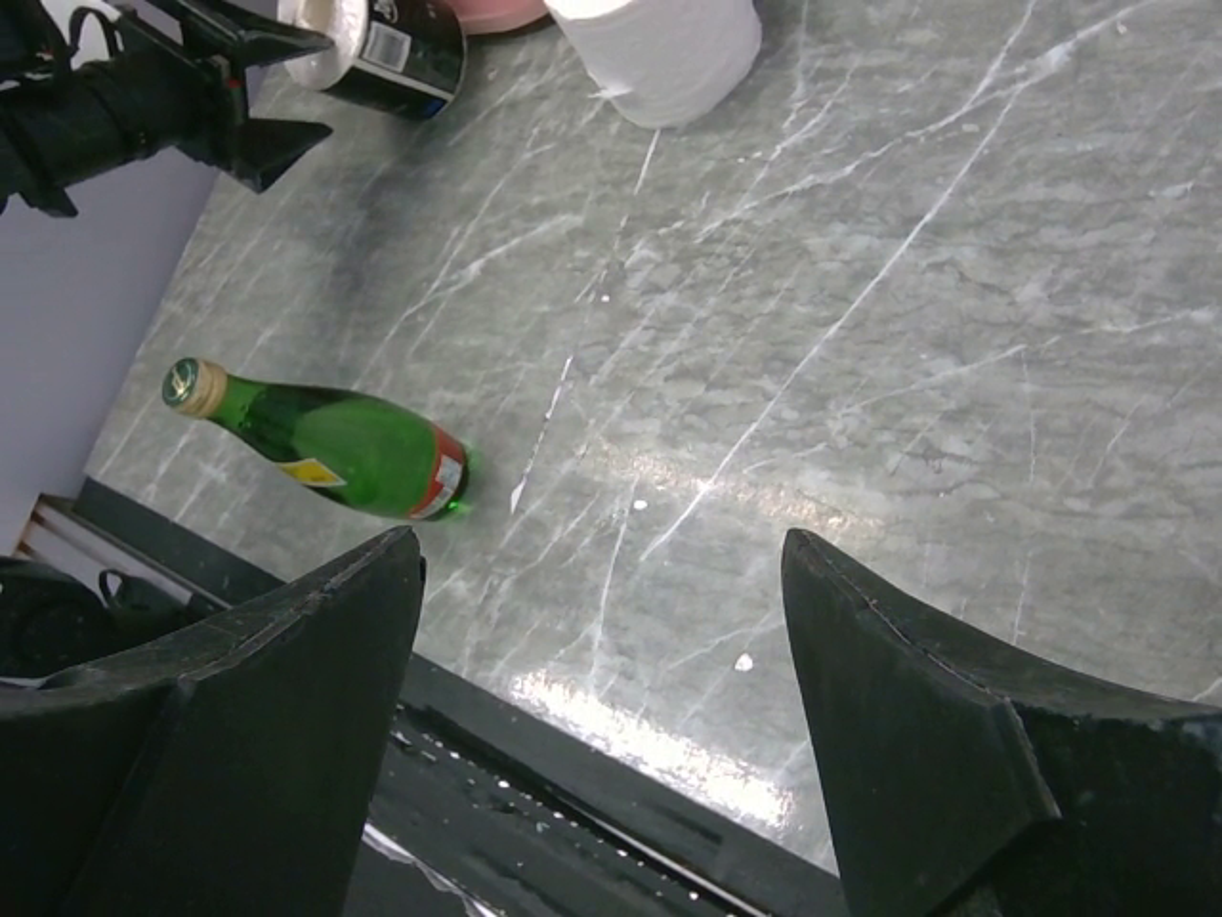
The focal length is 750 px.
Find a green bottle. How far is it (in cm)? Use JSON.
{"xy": [367, 453], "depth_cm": 42.0}
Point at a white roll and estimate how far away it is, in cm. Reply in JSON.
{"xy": [663, 58], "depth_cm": 45.2}
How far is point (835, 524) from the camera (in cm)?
38.2
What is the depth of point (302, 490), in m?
0.569
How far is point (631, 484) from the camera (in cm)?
44.1
